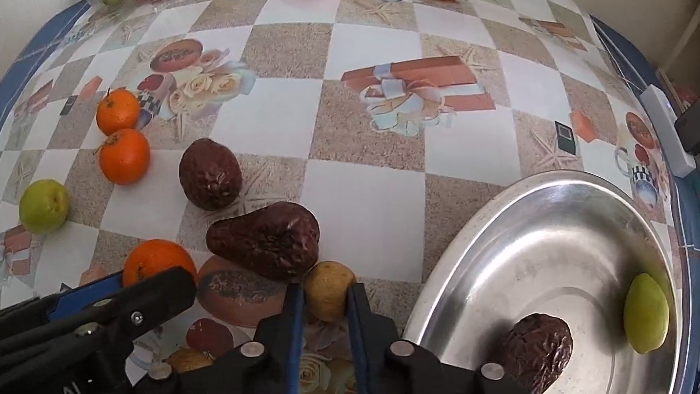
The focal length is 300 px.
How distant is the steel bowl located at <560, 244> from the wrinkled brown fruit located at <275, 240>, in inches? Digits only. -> 6.4
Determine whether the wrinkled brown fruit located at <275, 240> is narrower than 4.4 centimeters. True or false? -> true
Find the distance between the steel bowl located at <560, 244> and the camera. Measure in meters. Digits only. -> 0.137
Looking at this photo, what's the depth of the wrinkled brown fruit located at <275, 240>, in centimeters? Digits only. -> 12.3
